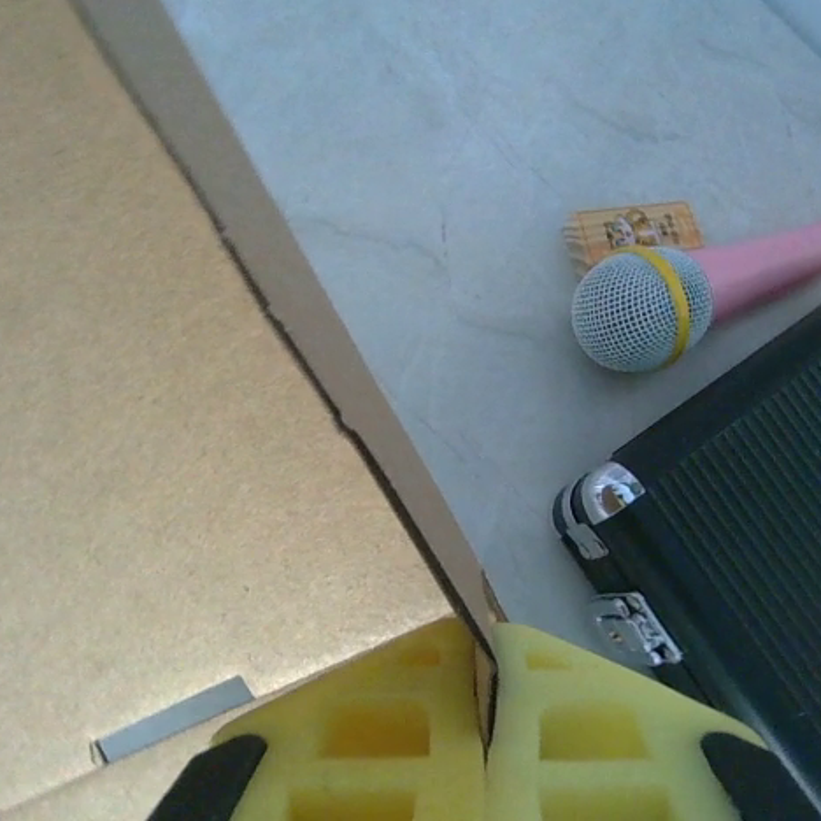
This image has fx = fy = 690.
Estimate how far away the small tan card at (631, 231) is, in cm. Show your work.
Real size ≈ 6.2 cm
Edge pixels: (568, 246), (693, 217)
Size in the image = √((693 − 568)² + (246 − 217)²) = 128 px
Depth = focal length × real size ÷ size in the image = 690 × 6.2 ÷ 128 = 33.4 cm
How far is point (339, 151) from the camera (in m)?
0.31
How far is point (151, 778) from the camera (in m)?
0.22
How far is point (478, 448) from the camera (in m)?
0.28
